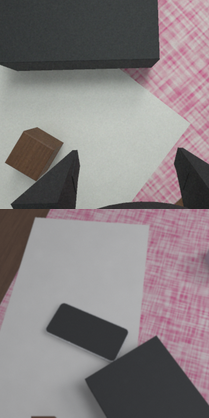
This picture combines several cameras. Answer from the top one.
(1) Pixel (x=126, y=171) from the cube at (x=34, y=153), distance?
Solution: 0.106 m
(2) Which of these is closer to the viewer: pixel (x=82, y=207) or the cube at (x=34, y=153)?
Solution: The cube at (x=34, y=153)
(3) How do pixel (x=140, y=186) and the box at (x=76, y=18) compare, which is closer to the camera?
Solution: The box at (x=76, y=18)
